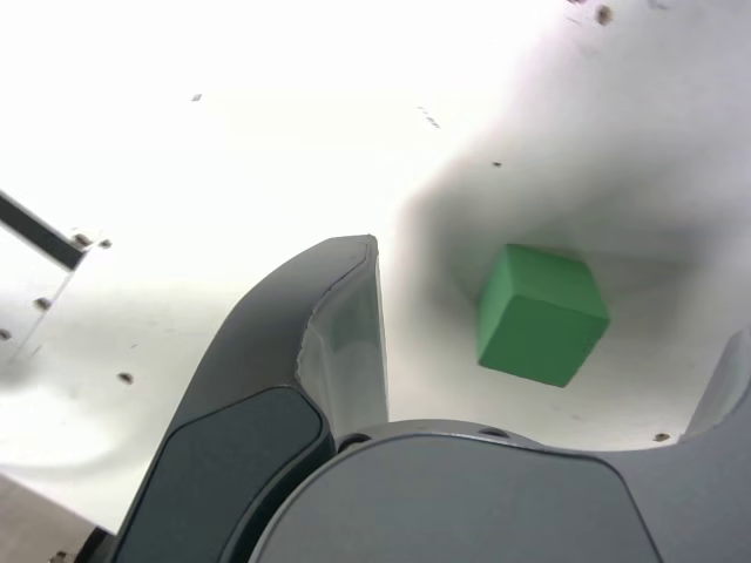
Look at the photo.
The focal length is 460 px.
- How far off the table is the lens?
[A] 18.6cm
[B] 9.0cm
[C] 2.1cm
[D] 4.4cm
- [A] 18.6cm
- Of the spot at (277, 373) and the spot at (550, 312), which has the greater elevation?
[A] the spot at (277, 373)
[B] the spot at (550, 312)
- [A] the spot at (277, 373)
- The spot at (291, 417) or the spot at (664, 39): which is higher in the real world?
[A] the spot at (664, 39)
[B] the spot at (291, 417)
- [B] the spot at (291, 417)
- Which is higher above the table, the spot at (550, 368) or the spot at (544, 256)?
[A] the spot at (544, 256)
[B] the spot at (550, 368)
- [B] the spot at (550, 368)
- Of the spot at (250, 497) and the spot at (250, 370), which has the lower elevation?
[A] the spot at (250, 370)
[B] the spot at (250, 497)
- [A] the spot at (250, 370)
